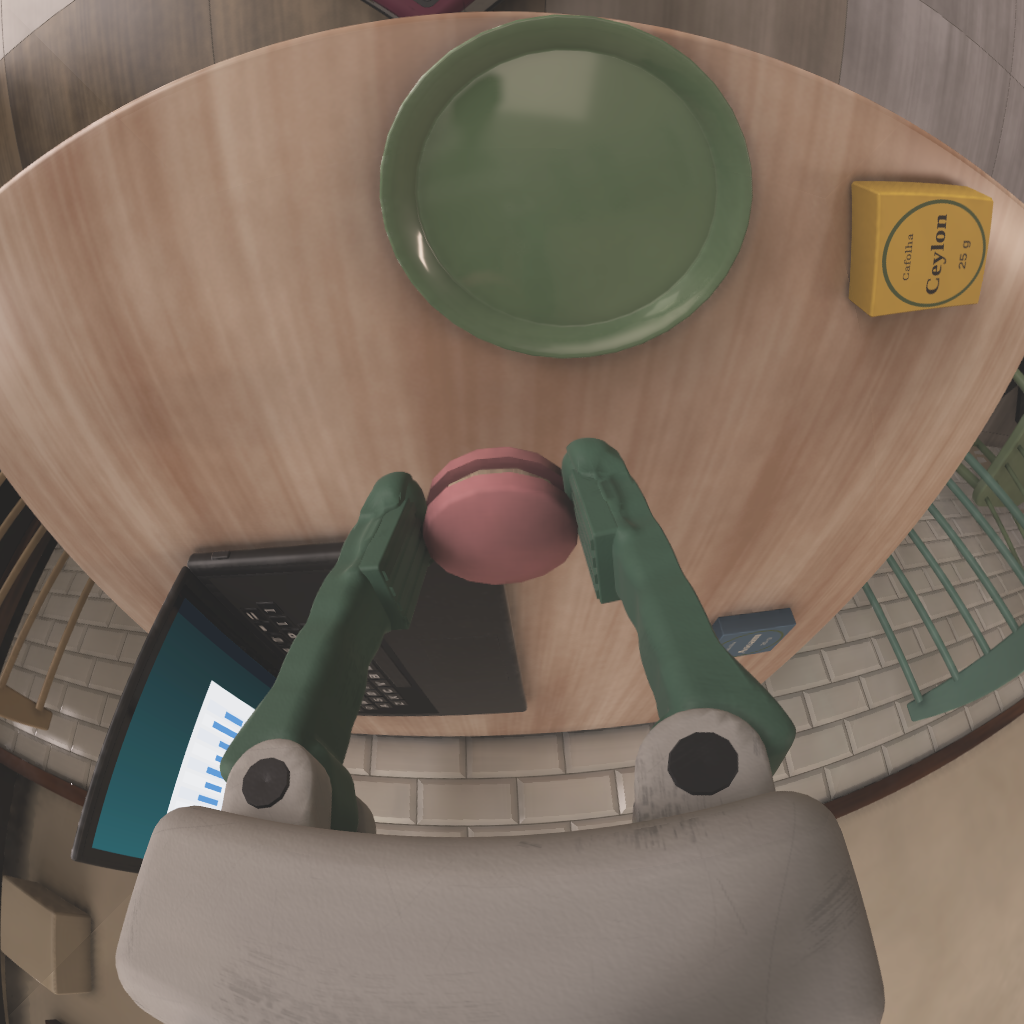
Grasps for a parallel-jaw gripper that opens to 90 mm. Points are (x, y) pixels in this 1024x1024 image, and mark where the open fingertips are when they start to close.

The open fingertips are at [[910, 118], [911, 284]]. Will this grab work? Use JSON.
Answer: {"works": false, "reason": "finger_hits_object"}

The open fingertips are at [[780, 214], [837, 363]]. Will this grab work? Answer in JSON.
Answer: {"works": false, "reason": "misses"}

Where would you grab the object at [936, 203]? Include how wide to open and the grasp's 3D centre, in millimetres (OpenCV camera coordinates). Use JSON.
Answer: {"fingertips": [[904, 156], [904, 315]], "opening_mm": 85, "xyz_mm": [183, -125, 132]}

